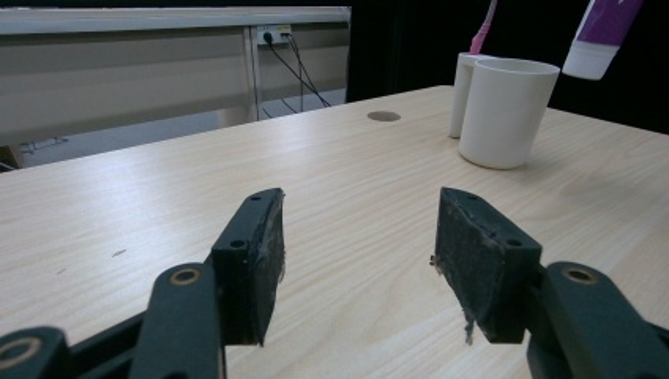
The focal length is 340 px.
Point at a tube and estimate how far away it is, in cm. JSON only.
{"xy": [616, 19], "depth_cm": 23.2}
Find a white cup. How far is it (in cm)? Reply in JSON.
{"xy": [512, 84], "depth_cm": 30.4}
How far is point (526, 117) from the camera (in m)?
0.318
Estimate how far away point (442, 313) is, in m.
0.192
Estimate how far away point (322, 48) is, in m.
1.759
